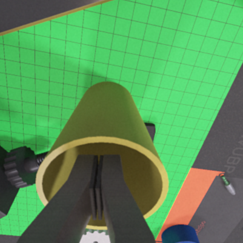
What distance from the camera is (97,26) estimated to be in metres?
0.163

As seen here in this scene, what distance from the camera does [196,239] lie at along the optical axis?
278 millimetres

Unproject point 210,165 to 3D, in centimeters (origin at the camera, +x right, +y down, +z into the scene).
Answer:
(9.9, 4.8, 23.7)

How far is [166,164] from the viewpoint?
233mm

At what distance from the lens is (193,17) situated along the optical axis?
162 millimetres

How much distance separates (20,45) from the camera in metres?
0.168

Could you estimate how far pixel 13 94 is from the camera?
0.188 meters

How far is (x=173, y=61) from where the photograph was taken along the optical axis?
0.177 meters

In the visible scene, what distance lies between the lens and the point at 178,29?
0.165m

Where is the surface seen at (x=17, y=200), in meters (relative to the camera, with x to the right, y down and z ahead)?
(-0.125, 0.096, 0.256)

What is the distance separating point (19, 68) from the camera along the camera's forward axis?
17.7 centimetres
